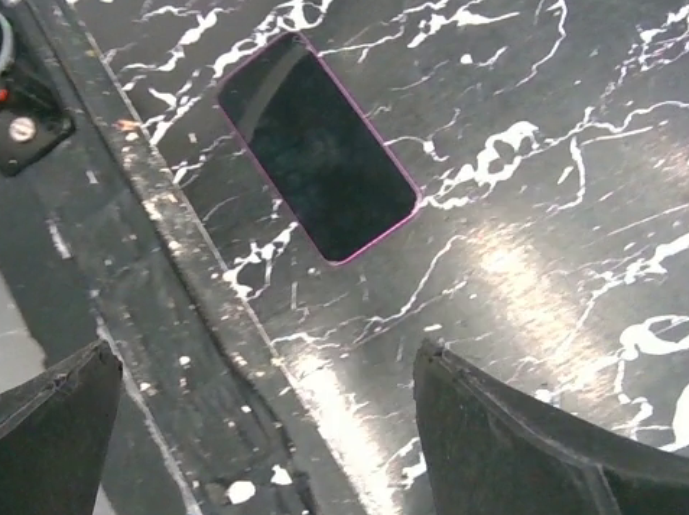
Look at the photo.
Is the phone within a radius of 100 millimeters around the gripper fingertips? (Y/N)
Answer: N.
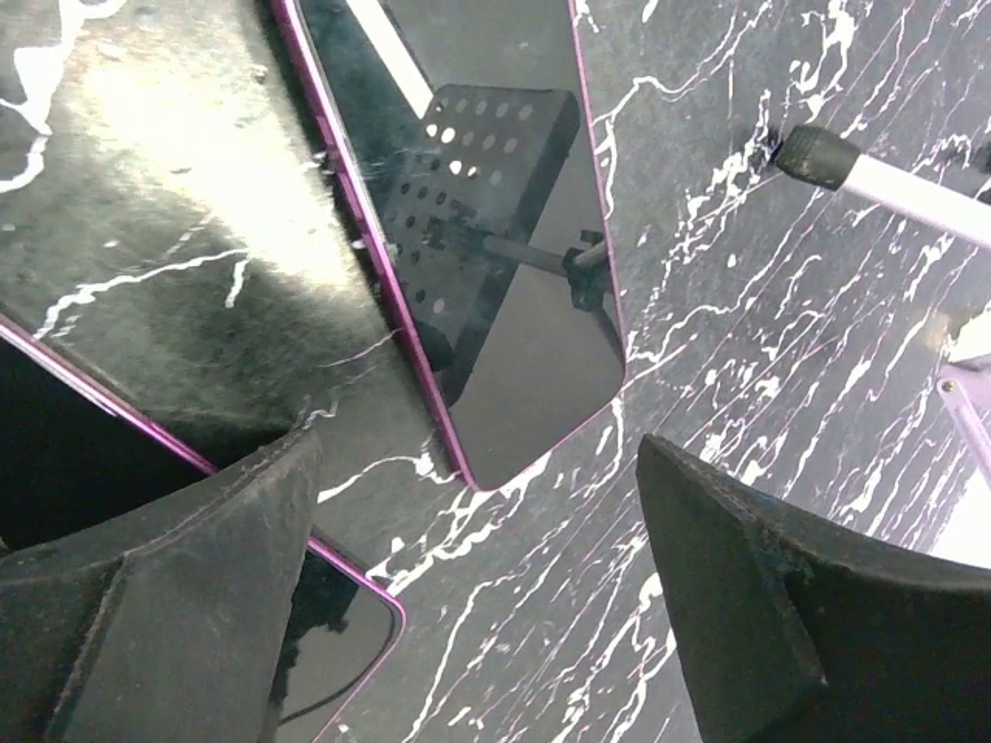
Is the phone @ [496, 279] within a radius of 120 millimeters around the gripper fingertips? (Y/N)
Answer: Y.
